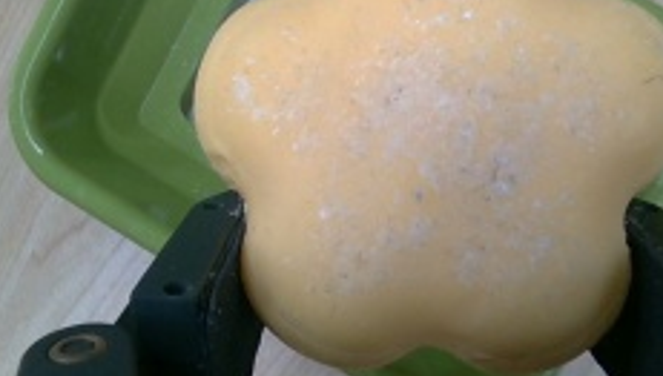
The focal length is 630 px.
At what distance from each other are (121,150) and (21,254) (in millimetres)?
52

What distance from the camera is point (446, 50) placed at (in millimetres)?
72

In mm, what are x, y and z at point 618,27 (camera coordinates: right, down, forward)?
(34, -19, 73)

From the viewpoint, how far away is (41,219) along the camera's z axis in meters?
0.175

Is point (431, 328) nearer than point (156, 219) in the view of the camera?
Yes

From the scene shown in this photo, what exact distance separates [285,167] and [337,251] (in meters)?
0.012

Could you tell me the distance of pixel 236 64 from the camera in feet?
0.260

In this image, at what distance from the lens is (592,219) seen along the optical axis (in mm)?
73

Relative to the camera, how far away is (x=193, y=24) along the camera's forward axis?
0.155 metres

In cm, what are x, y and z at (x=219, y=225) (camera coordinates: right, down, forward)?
(-1.5, 0.5, 8.7)

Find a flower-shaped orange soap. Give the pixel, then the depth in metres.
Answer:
(446,124), 0.072 metres

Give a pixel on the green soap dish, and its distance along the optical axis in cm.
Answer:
(96,99), 14.9 cm

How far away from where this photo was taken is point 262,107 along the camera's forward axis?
0.254 feet

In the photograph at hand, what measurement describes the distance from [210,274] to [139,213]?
0.225 ft

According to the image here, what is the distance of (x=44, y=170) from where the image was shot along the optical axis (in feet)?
0.441

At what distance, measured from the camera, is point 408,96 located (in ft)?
0.239

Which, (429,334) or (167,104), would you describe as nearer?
(429,334)

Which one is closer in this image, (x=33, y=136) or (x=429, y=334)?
(x=429, y=334)
